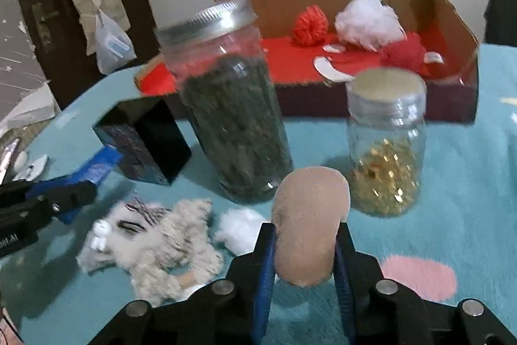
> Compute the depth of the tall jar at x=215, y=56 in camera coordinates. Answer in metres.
0.131 m.
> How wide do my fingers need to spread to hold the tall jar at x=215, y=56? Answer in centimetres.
5.3 cm.
